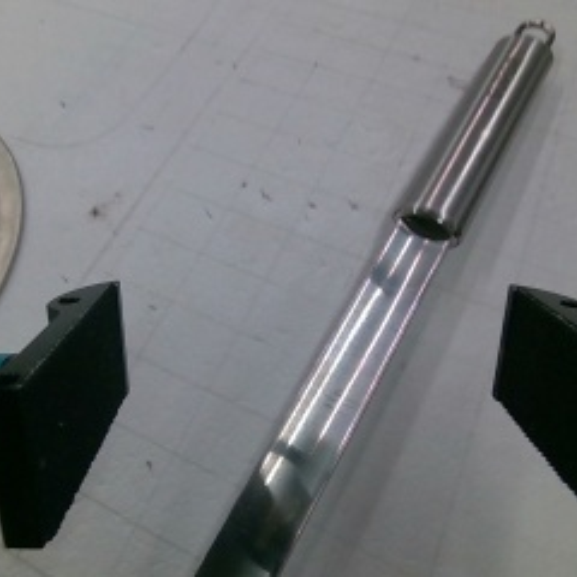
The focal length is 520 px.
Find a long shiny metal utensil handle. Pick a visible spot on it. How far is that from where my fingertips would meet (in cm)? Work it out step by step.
Where the fingertips would meet: pixel (307, 317), depth ≈ 11.2 cm
Long shiny metal utensil handle: pixel (251, 549), depth ≈ 12.7 cm
Forward = object depth − fingertip depth = 12.7 − 11.2 = 1.5 cm
Right of the fingertips ≈ -1.2 cm
Down from the fingertips ≈ 5.8 cm
Total distance = √(forward² + right² + down²) = √(1.5² + (-1.2)² + 5.8²) = 6.1 cm
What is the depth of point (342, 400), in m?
0.146
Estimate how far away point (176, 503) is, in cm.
13.4
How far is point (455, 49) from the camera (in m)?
0.215
